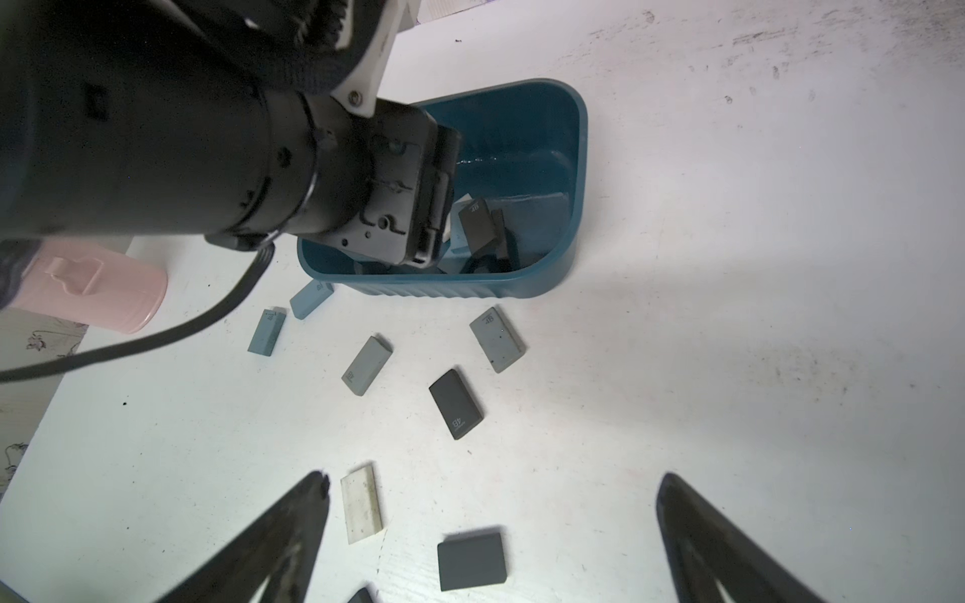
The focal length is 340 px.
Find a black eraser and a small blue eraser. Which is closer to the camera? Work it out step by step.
Black eraser: pixel (450, 394), depth ≈ 26.6 cm
Small blue eraser: pixel (269, 325), depth ≈ 35.8 cm
Depths: 26.6 < 35.8
Closer to the camera: black eraser
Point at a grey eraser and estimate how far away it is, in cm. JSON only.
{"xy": [370, 361], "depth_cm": 30.3}
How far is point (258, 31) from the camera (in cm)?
8.7
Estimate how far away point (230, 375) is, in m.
0.365
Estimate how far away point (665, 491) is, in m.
0.091
